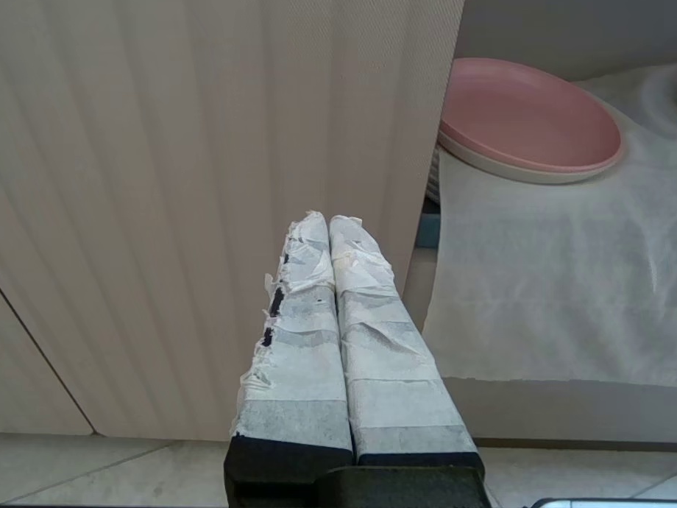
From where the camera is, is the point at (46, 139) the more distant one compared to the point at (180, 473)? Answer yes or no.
No.
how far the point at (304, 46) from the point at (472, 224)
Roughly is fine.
Approximately 9 inches.
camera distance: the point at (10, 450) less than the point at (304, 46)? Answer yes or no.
No.
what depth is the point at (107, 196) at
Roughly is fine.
Roughly 15 inches from the viewpoint.
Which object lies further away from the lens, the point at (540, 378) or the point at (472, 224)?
That's the point at (540, 378).
